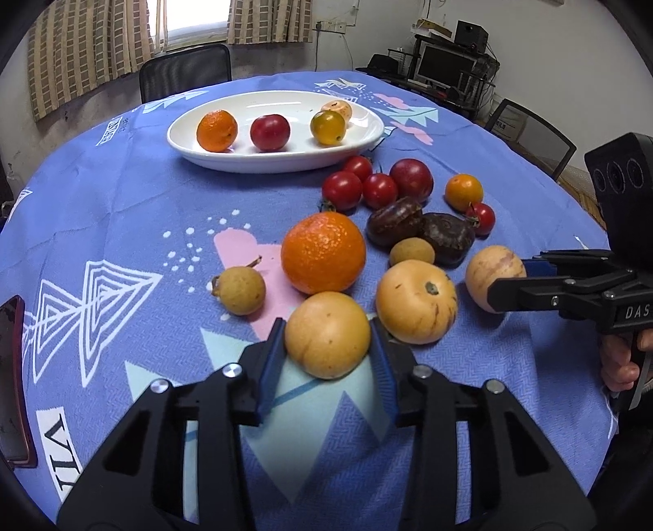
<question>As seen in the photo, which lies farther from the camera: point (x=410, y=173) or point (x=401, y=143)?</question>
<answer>point (x=401, y=143)</answer>
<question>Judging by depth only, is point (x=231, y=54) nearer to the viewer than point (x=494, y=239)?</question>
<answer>no</answer>
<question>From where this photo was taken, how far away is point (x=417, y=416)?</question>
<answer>around 62 millimeters</answer>
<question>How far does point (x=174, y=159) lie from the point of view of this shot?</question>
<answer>around 224 millimeters</answer>
